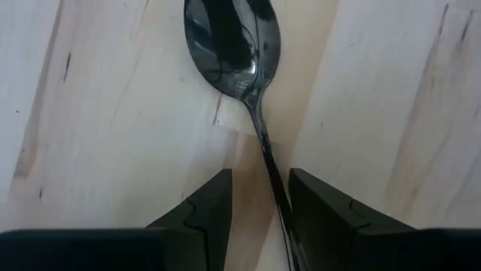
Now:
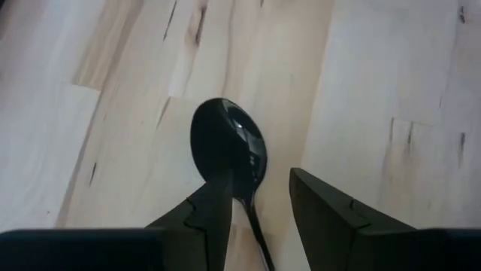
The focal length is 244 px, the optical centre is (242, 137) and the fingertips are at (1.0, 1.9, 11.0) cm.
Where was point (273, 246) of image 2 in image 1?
[282, 159]
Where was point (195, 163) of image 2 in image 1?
[192, 57]
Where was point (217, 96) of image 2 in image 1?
out of view
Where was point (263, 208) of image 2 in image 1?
[271, 110]
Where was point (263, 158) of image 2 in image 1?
[275, 49]
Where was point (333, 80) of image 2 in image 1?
out of view
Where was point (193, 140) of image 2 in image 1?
[188, 27]
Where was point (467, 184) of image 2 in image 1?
out of view
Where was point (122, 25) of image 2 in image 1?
out of view
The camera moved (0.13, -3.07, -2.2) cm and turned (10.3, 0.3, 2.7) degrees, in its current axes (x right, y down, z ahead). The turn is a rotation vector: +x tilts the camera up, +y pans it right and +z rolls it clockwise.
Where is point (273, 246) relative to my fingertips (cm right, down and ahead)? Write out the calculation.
Same point in image 1: (282, 159)
Lens distortion: small
Without the rotation = (282, 159) rotated by (-10.3, -0.3, -2.7) degrees = (284, 202)
Shift in y = 202 − 246 = -44 px
Pixels from centre = 202 − 137 = 65 px
Depth = (focal length × move down − pixels from centre × move ahead) / shift = (244 × (-3.07) − 65 × (-2.2)) / (-44) = (-749.08 − (-143)) / (-44) = -606.08 / (-44) = 13.8 cm
Right of the camera = (x − centre x) × depth / focal length = (273 − 242) × 13.8 / 244 = 1.8 cm
Down from the camera = (y − centre y) × depth / focal length = (246 − 137) × 13.8 / 244 = 6.2 cm
From the fingertips = (right, down, depth) − fingertips = (1.8, 6.2, 13.8) − (1.0, 1.9, 11.0) = (0.8, 4.3, 2.8) cm
Is that point where the fingertips would close? no
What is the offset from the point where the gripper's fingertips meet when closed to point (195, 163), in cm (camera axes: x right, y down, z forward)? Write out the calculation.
Same point in image 1: (192, 57)
Lens distortion: small
Without the rotation = (192, 57) rotated by (-10.3, -0.3, -2.7) degrees = (190, 106)
Shift in y = 106 − 163 = -57 px
Pixels from centre = 106 − 137 = -31 px
Depth = (focal length × move down − pixels from centre × move ahead) / shift = (244 × (-3.07) − (-31) × (-2.2)) / (-57) = (-749.08 − 68.2) / (-57) = -817.28 / (-57) = 14.3 cm
Right of the camera = (x − centre x) × depth / focal length = (195 − 242) × 14.3 / 244 = -2.8 cm
Down from the camera = (y − centre y) × depth / focal length = (163 − 137) × 14.3 / 244 = 1.5 cm
From the fingertips = (right, down, depth) − fingertips = (-2.8, 1.5, 14.3) − (1.0, 1.9, 11.0) = (-3.8, -0.4, 3.3) cm
Is that point where the fingertips would close? no
